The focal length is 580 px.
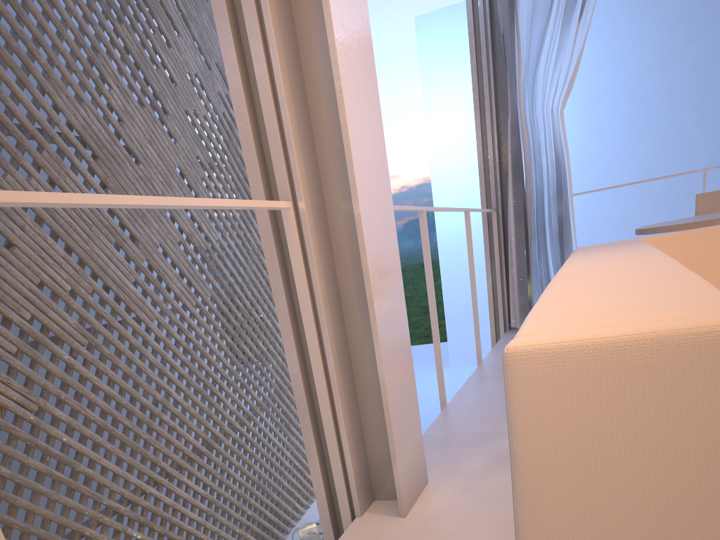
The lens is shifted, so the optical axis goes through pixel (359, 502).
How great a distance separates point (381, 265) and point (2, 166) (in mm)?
2018

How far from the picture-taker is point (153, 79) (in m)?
2.98

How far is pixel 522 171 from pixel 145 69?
2.04 m

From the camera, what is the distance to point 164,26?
10.1 feet

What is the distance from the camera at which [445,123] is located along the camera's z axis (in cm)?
765

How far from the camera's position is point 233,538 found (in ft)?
11.6

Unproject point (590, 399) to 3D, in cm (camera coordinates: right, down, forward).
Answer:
(11, -5, 29)

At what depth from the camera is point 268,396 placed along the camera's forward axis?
4265mm

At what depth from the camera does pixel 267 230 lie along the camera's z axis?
2.71ft

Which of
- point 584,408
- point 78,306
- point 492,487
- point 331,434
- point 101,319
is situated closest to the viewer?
point 584,408

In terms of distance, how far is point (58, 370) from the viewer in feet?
7.47

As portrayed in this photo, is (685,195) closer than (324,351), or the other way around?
(324,351)

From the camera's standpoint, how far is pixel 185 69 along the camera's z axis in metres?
3.27

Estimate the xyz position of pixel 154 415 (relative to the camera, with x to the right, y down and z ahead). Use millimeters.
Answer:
(-1045, -444, 2940)

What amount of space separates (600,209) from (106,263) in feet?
22.9

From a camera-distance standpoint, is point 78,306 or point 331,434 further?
point 78,306

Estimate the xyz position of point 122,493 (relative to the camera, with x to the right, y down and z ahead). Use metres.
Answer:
(-1.07, -0.04, 2.60)

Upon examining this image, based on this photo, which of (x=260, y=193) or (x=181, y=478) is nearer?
(x=260, y=193)

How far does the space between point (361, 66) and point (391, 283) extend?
0.28 m

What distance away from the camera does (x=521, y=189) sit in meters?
2.20

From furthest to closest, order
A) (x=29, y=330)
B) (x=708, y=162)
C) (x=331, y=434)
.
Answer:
(x=708, y=162) > (x=29, y=330) > (x=331, y=434)

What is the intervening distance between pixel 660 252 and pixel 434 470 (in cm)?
56

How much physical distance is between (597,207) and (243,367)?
5.97 m
